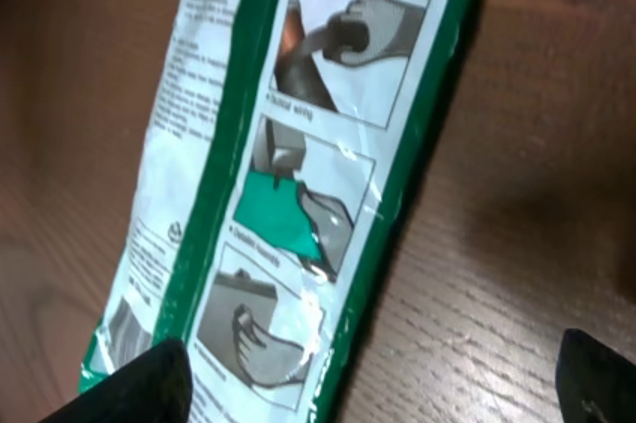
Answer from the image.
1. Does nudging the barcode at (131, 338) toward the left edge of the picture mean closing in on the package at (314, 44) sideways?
No
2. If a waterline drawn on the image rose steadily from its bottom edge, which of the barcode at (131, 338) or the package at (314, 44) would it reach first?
The barcode
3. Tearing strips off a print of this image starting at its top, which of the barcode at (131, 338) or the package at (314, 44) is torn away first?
The package
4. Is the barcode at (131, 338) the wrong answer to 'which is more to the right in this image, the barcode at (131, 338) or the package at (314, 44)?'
Yes
